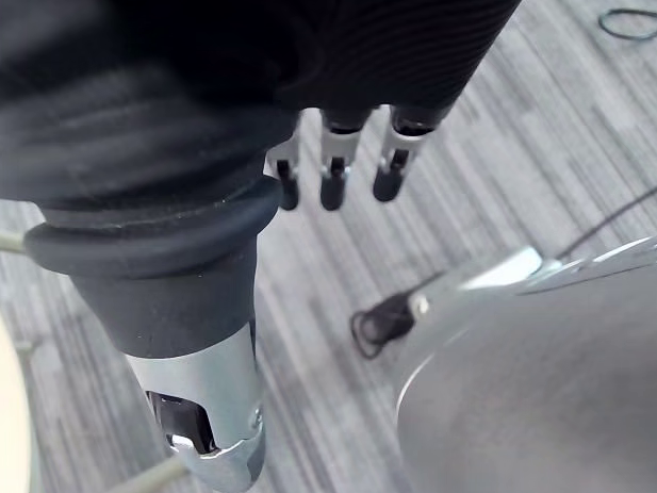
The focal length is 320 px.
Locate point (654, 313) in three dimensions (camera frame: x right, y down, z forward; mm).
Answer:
(101, 21, 100)

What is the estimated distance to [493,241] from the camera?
1.896ft

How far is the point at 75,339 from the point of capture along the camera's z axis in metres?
0.710

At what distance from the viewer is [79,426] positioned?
2.204 feet

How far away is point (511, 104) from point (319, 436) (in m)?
0.705

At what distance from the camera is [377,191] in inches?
7.74

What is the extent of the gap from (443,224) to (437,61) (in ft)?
1.851

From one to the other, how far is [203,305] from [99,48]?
0.130 ft

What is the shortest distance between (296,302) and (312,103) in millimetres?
575

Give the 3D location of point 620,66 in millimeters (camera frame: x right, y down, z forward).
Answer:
(528, -326, 593)

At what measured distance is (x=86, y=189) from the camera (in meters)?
0.044

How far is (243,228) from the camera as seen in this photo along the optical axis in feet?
0.186

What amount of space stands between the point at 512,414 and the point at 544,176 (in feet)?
1.948

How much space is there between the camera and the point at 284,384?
60.1 cm

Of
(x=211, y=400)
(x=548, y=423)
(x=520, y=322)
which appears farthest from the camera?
(x=520, y=322)

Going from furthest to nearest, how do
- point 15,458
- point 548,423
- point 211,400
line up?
point 15,458
point 548,423
point 211,400

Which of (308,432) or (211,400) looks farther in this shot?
(308,432)

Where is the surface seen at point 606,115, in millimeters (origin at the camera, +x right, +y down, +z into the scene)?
(492, -232, 583)

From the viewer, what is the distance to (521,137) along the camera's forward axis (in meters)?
0.604

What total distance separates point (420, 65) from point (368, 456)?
629 millimetres

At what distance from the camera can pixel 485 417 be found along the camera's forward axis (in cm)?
12.6

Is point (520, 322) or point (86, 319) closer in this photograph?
point (520, 322)

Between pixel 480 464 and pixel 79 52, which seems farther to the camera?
pixel 480 464
